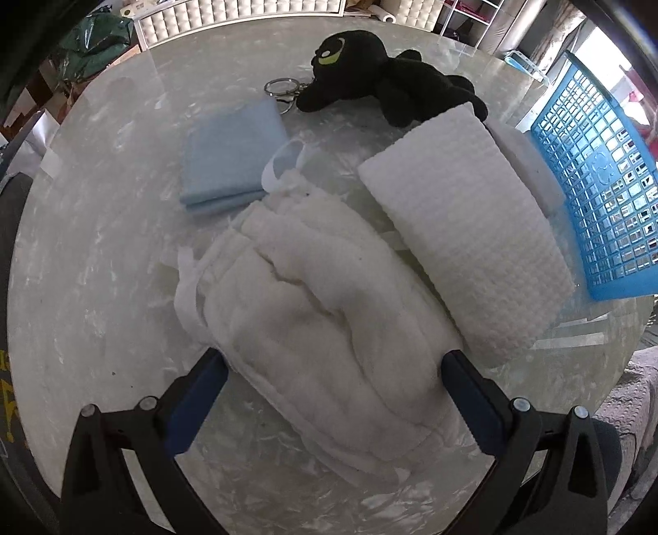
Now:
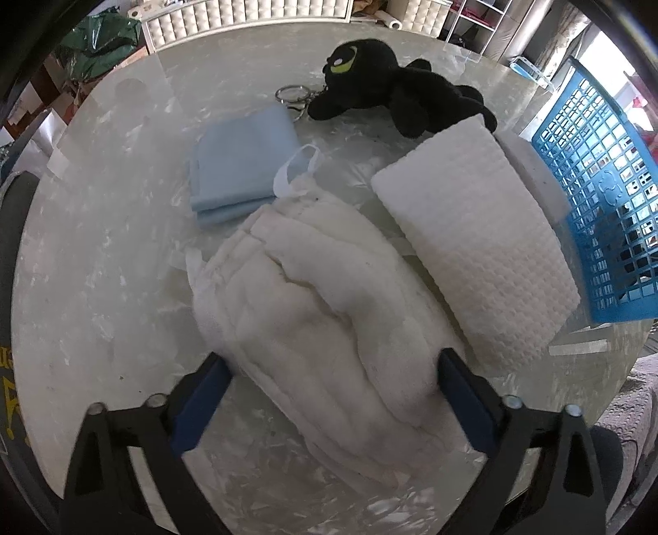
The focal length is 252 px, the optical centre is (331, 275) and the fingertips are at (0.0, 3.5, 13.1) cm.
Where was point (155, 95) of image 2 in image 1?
[146, 92]
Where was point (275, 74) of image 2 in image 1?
[266, 68]
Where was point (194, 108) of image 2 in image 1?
[185, 103]
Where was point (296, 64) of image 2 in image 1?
[286, 58]
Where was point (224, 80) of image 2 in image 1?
[215, 75]
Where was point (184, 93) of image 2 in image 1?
[175, 89]
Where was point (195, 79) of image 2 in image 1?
[186, 75]
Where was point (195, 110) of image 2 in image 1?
[186, 105]
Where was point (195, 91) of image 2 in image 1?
[187, 87]
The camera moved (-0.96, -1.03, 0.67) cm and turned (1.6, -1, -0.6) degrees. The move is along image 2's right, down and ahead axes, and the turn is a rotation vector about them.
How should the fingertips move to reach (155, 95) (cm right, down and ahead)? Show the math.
Same point in image 1: (146, 92)
Lens distortion: too large to triangulate
Depth ≈ 14.0 cm
Right of the camera ≈ -16.1 cm
Down from the camera ≈ -16.4 cm
From the fingertips = (right, down, depth) - fingertips = (-16.1, -16.4, 14.0) - (0.0, 3.5, 13.1) = (-16.1, -19.9, 0.9) cm
Between the fingers? no
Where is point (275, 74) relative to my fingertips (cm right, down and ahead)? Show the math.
Same point in image 1: (266, 68)
Lens distortion: too large to triangulate
Depth ≈ 15.7 cm
Right of the camera ≈ -4.7 cm
Down from the camera ≈ -16.8 cm
From the fingertips = (right, down, depth) - fingertips = (-4.7, -16.8, 15.7) - (0.0, 3.5, 13.1) = (-4.7, -20.3, 2.6) cm
Between the fingers? no
